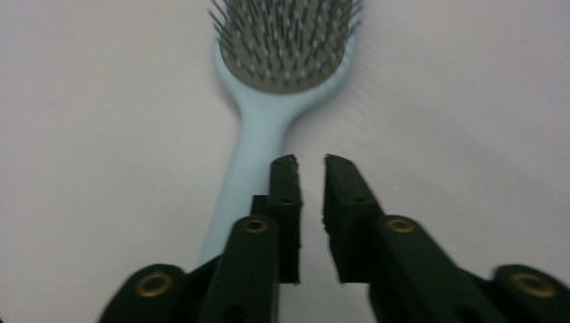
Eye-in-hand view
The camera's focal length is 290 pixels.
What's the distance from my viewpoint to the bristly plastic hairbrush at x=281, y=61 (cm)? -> 13.7
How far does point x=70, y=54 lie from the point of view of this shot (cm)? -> 16.6
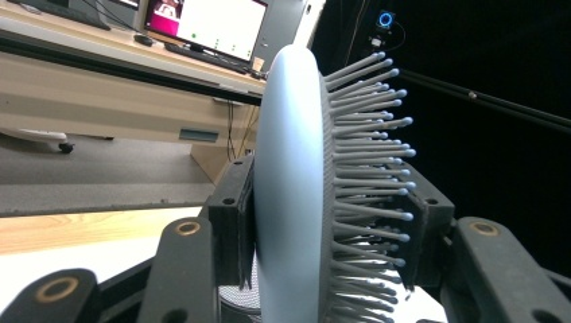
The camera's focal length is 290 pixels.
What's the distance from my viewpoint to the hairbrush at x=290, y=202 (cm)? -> 7.1
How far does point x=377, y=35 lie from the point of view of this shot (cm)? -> 141.7
